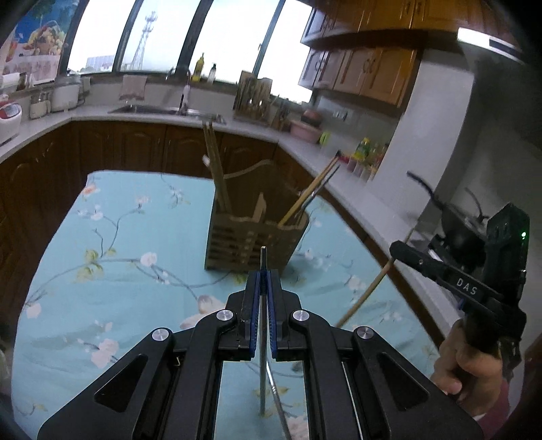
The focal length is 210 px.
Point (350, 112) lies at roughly 1.41 m from the camera.
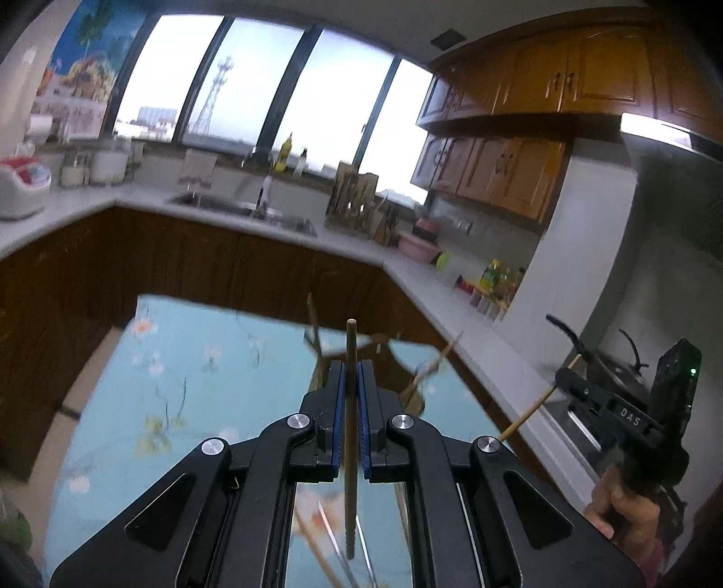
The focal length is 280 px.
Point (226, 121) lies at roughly 1.50 m from the camera.
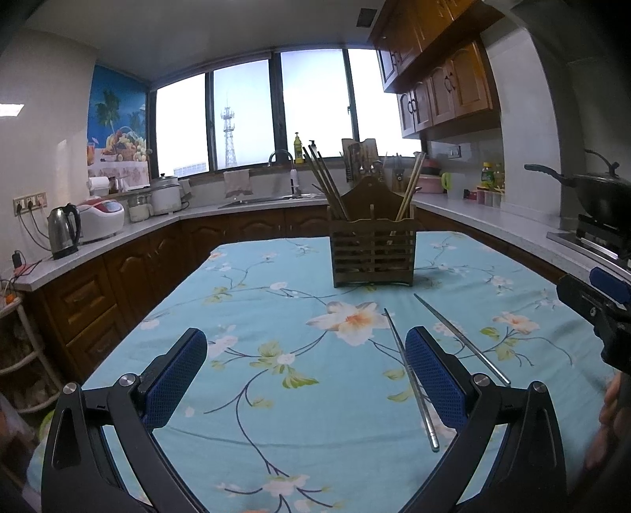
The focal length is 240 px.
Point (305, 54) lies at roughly 1.69 m from the camera.
